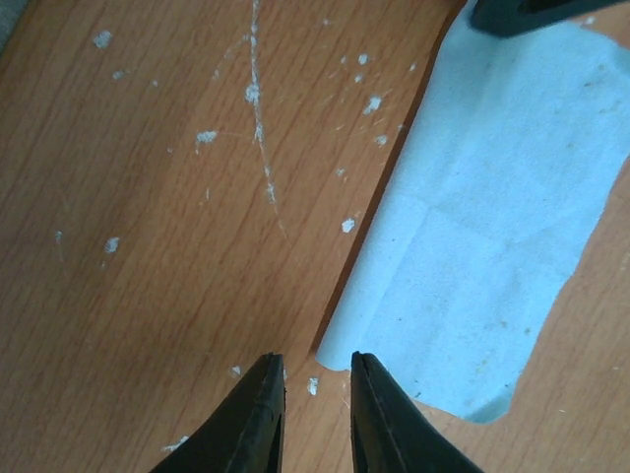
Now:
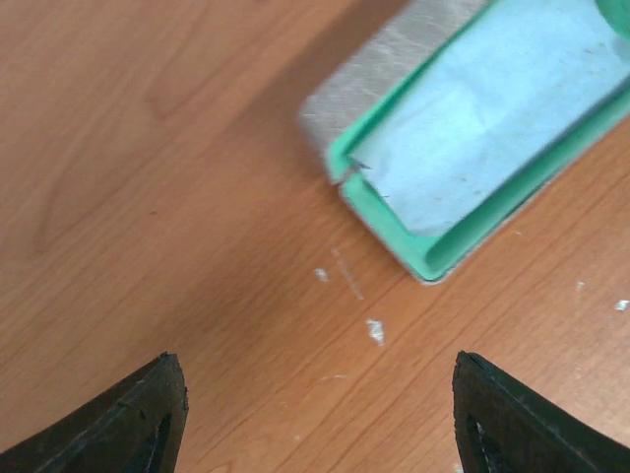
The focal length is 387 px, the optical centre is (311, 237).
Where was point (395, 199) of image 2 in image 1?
out of view
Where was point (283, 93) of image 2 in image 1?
out of view
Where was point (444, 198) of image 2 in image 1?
out of view
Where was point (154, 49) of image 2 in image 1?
out of view
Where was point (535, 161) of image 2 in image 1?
out of view
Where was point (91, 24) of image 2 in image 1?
out of view
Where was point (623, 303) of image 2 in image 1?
[112, 241]
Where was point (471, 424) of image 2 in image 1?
on the gripper
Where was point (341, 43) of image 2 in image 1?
out of view
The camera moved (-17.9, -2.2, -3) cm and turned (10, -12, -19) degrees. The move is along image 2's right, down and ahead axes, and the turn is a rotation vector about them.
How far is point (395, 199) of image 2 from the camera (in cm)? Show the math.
Match in image 1: out of view, so can't triangulate
Estimated depth ≈ 19.0 cm
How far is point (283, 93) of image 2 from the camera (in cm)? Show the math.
Match in image 1: out of view, so can't triangulate
Estimated depth ≈ 21.4 cm
